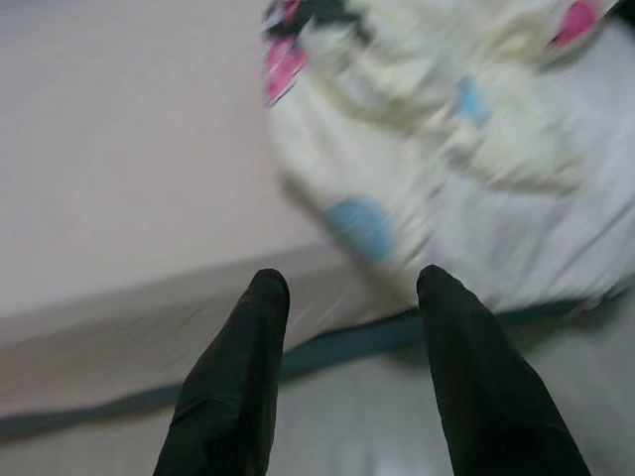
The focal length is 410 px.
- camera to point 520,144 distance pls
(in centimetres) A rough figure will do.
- 44 cm
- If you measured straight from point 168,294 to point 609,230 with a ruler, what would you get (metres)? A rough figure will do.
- 0.52 m
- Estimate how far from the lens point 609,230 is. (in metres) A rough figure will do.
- 0.45 m
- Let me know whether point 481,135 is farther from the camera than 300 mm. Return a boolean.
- True
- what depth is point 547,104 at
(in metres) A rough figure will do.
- 0.46 m
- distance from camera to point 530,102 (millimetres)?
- 463 mm
